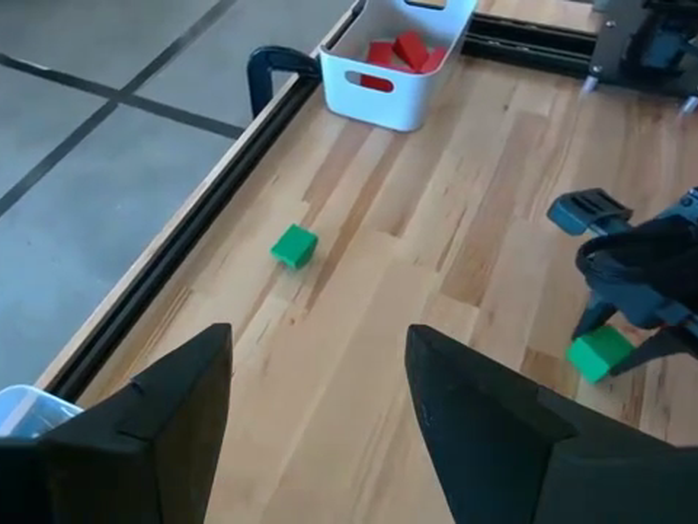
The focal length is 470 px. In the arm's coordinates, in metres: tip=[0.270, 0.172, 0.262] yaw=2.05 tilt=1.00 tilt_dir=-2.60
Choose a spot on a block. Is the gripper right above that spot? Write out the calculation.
Block: pixel (602, 351)
Where the gripper would land: below the picture
Gap right in the picture: about 0.210 m
Gap up in the picture: about 0.113 m
Picture right, in the arm's axes = (cos(yaw), sin(yaw)) = (cos(2.05), sin(2.05)) = (-0.461, 0.887)
Picture up, in the arm's axes = (-sin(yaw), cos(yaw)) = (-0.887, -0.461)
Move = gap right * picture right + gap up * picture up = 0.210 * (-0.461, 0.887) + 0.113 * (-0.887, -0.461) = (-0.197, 0.134) m
Target = tip + move = (0.270, 0.172) + (-0.197, 0.134) = (0.073, 0.306) m
Distance to move = sqrt((-0.197)^2 + 0.134^2) = 0.238 m
Lined up (within 0.02 m)? 0.238 >= 0.02, so no
